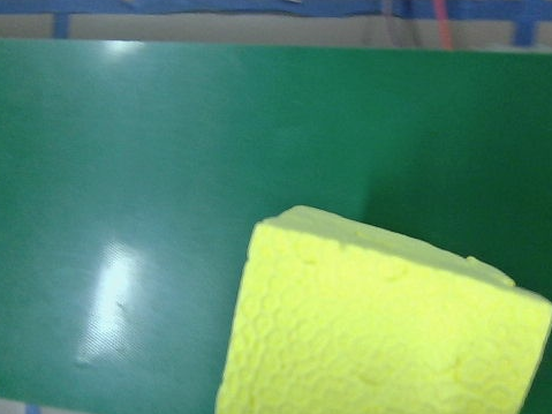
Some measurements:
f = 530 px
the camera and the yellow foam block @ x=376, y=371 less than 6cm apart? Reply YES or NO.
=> NO
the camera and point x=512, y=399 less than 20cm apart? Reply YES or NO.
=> YES
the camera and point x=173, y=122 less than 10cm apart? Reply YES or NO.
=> NO
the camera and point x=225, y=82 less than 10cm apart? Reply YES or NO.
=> NO
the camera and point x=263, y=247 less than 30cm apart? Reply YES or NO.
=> YES
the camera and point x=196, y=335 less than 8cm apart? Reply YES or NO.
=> NO
